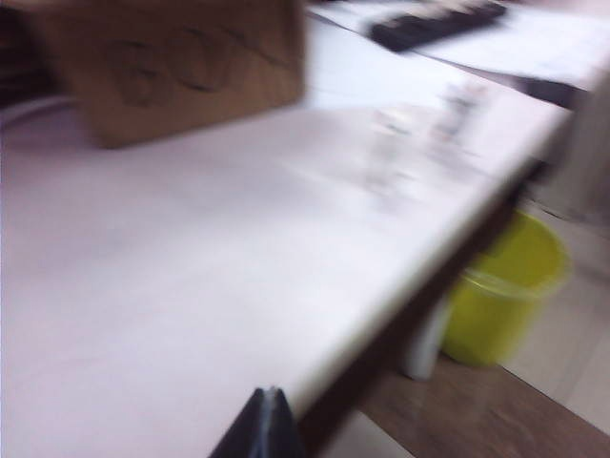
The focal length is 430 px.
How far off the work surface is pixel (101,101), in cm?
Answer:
4.0 centimetres
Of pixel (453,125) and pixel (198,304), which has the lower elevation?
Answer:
pixel (198,304)
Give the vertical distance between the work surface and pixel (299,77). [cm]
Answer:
2.3 centimetres
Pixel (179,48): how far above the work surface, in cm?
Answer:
6.5 centimetres
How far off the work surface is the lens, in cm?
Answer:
18.7 centimetres
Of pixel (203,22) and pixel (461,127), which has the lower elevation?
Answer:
pixel (461,127)
